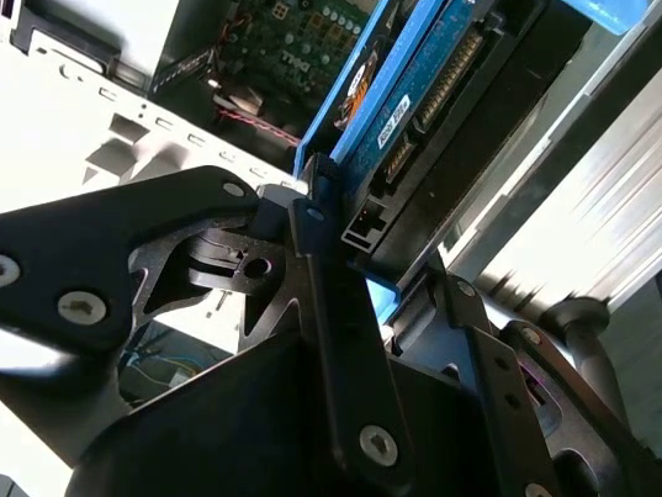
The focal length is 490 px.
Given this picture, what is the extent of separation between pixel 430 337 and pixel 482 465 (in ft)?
0.144

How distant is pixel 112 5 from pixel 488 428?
31.1cm

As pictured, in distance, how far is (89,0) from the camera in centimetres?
28.6

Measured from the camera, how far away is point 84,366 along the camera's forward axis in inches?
2.54

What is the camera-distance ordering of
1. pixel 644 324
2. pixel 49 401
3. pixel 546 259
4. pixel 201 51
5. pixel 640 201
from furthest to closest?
pixel 644 324
pixel 546 259
pixel 640 201
pixel 201 51
pixel 49 401

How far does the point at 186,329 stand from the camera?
2.097 ft

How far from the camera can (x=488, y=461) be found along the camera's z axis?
0.076 m

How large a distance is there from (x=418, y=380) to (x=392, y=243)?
0.044 m

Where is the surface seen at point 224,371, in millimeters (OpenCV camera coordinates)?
(-16, 19, 75)

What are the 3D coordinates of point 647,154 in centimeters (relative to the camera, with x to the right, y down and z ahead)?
(31.1, -9.2, 47.2)

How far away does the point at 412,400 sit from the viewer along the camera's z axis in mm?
86

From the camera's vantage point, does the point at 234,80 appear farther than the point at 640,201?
No

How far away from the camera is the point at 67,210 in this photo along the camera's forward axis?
0.265ft

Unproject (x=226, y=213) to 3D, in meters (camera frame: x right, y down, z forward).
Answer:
(-0.022, -0.007, 0.102)

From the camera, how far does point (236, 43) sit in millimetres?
423

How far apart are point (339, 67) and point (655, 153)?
1.050ft

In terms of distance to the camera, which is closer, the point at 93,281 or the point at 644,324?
the point at 93,281

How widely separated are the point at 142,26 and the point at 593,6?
273mm

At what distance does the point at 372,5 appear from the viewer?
1.315 feet

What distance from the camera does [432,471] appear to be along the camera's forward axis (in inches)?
2.97

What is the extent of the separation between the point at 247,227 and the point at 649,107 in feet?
1.570

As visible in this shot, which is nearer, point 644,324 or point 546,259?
point 546,259

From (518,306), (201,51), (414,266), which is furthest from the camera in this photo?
(518,306)
